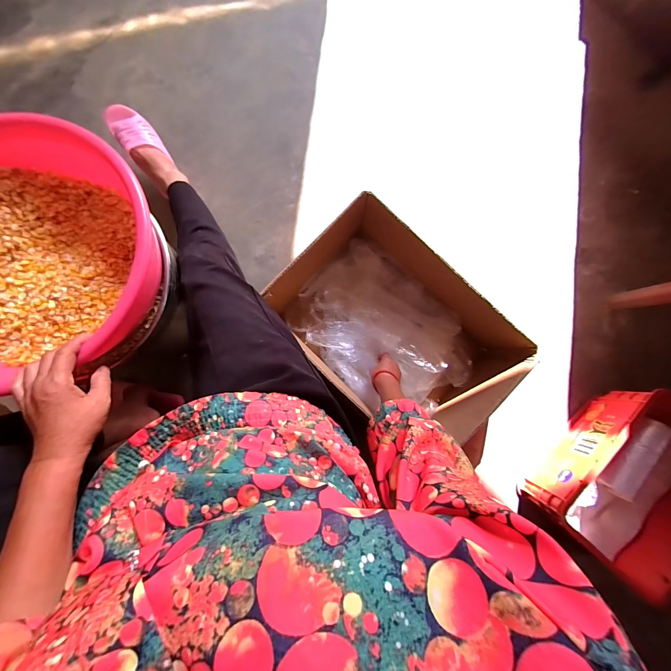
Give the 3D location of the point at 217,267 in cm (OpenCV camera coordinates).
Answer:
(-19.5, -11.2, 50.0)

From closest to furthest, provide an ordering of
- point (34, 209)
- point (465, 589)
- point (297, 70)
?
point (465, 589), point (34, 209), point (297, 70)

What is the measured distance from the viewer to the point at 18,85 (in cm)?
81.2

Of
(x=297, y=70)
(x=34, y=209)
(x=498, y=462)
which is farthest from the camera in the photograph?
(x=498, y=462)

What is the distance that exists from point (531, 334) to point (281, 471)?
0.990m

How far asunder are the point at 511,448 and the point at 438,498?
2.965 ft

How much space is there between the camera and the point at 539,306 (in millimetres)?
947

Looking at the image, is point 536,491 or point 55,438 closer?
point 55,438

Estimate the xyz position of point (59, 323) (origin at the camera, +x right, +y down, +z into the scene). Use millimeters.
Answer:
(-420, -18, 459)

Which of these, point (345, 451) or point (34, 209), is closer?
point (345, 451)

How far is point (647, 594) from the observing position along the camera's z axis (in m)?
0.604

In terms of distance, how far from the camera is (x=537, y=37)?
2.920 ft

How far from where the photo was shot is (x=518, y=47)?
2.993 feet

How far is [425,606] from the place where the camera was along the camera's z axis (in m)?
0.157

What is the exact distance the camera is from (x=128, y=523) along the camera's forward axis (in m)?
0.277

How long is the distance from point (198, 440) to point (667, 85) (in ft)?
4.573

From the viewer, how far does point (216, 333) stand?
43.8cm

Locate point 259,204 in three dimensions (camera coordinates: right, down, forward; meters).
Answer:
(-0.203, -0.351, 0.805)

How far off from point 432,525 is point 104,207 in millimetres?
629

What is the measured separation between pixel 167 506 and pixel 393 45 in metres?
1.370

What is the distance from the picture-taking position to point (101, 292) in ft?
1.537

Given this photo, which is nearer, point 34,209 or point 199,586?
point 199,586

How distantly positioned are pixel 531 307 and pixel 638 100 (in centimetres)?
63.8
